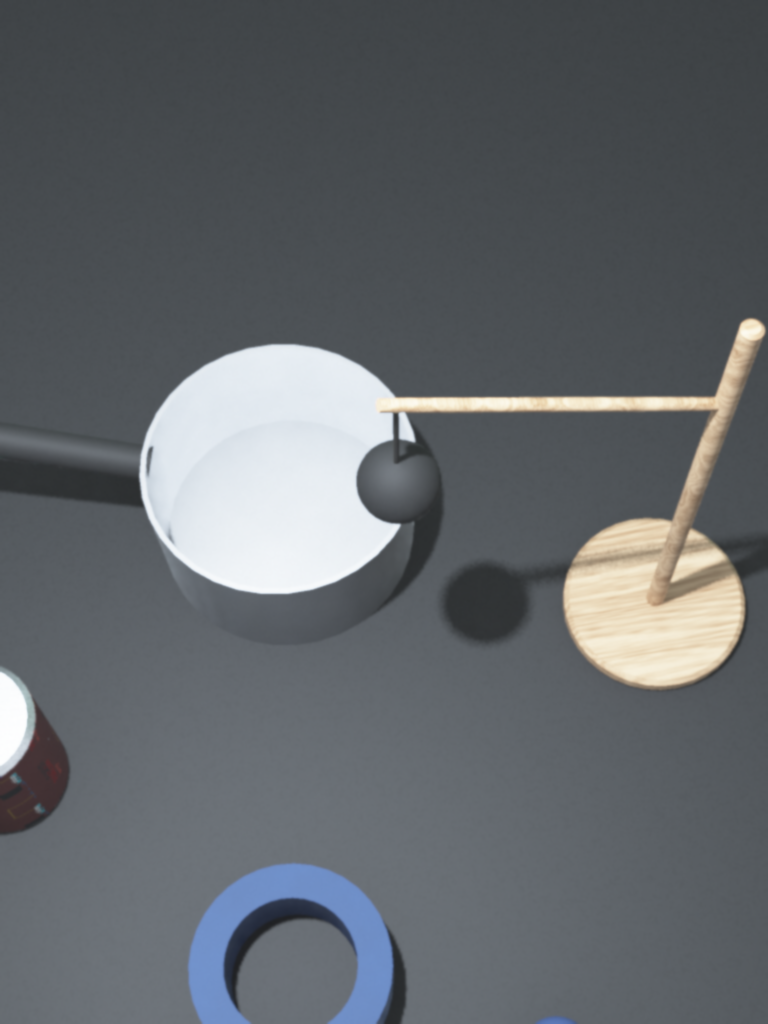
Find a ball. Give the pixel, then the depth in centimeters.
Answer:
(398,482), 80.2 centimeters

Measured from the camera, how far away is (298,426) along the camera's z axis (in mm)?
1121

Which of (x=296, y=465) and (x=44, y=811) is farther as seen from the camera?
(x=296, y=465)

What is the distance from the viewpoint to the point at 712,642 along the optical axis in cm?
104.1

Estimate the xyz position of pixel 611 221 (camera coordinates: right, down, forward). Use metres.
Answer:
(0.165, -0.211, 1.193)

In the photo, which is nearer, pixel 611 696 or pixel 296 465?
pixel 611 696

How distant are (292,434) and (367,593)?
0.15 m

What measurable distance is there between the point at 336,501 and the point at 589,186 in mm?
314

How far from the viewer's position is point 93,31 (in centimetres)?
127.4

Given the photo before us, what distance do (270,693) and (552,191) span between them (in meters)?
0.43

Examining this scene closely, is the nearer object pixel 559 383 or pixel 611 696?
pixel 611 696

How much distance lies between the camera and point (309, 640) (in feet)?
3.46

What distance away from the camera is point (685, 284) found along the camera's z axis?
1170mm

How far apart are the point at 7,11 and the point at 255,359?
0.43 meters

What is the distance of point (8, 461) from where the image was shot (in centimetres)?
111.7

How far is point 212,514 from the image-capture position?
3.590 ft

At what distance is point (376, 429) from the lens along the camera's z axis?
1.08 metres

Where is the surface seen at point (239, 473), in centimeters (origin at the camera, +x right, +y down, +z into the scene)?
(-9.7, -2.6, 110.7)
